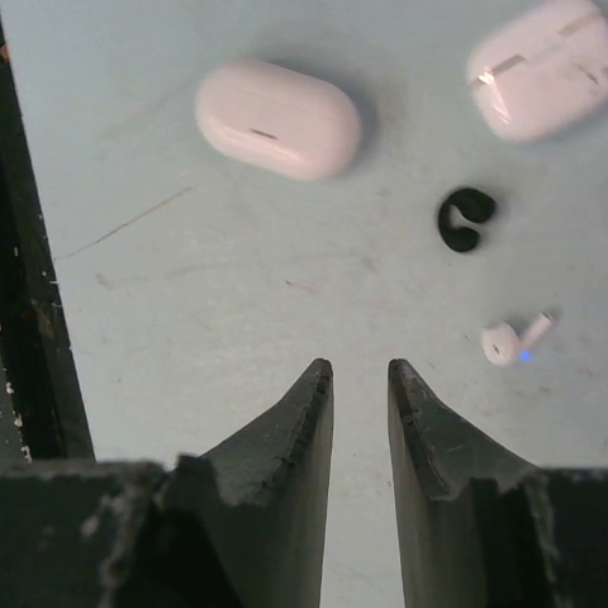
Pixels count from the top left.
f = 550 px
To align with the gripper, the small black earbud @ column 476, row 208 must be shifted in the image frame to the left.
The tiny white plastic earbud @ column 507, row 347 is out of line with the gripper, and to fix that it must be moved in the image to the left.
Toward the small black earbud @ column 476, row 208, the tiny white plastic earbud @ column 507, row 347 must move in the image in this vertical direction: up.
